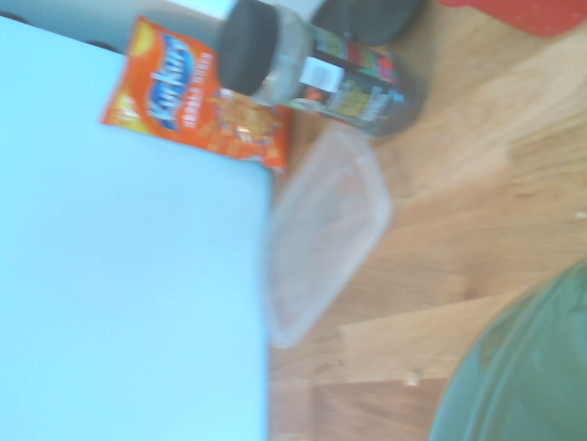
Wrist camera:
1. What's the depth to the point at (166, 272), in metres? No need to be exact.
0.61m.
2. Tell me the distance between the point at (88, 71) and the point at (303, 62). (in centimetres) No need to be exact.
32cm.
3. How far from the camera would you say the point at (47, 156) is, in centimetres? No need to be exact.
58cm.
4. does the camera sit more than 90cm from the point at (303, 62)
No.
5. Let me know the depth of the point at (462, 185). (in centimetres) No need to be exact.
42cm.
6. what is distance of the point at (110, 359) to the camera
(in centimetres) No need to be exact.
56cm.
